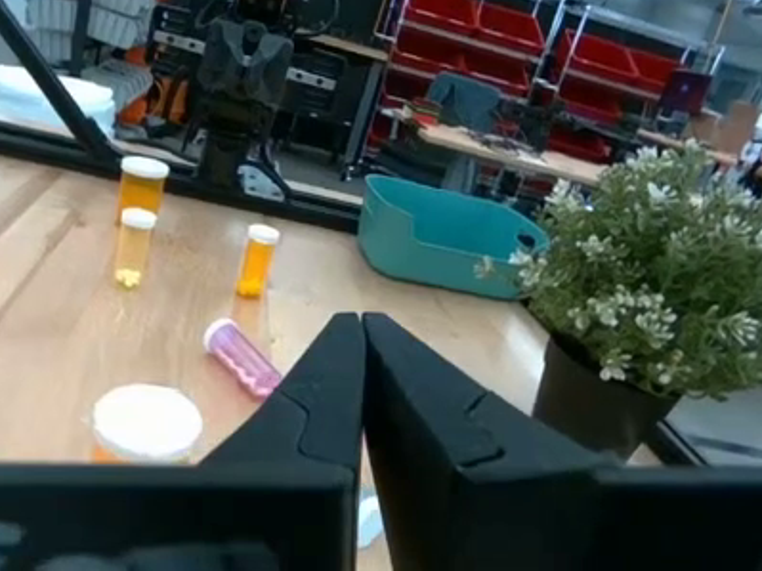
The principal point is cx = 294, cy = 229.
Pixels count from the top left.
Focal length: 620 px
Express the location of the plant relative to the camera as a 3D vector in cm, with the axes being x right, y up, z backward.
(21.5, -2.9, -35.0)
